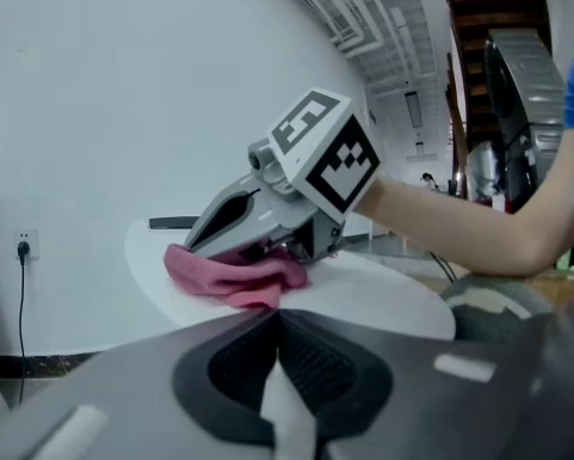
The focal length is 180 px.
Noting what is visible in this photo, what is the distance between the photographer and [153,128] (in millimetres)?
454

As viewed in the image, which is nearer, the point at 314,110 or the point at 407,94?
the point at 314,110

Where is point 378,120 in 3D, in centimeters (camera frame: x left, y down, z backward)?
(-156.6, -180.3, -254.0)

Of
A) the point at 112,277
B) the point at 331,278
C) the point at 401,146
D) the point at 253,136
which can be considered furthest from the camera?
the point at 401,146

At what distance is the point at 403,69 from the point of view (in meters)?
1.84

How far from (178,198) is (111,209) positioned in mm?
221

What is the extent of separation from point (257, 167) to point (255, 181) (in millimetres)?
18

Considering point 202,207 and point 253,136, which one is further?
point 253,136

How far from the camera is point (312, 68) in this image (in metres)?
1.12

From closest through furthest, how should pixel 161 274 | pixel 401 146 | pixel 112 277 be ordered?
1. pixel 161 274
2. pixel 112 277
3. pixel 401 146

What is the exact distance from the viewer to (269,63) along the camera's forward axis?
31.35 inches

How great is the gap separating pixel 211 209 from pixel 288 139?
10.5 cm

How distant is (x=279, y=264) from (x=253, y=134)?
0.79m

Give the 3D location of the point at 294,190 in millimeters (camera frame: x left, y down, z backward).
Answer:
(-5, -28, -127)

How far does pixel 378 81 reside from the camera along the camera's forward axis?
2.17 meters

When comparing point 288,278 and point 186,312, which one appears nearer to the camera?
point 186,312

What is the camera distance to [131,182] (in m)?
0.43

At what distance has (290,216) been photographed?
13.1 centimetres

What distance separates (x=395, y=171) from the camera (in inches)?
131.55

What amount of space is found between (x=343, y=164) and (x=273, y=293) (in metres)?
0.11

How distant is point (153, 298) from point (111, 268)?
511mm

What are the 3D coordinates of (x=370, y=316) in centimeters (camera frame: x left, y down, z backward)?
(-7.6, 7.8, -14.9)

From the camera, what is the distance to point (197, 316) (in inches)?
4.51
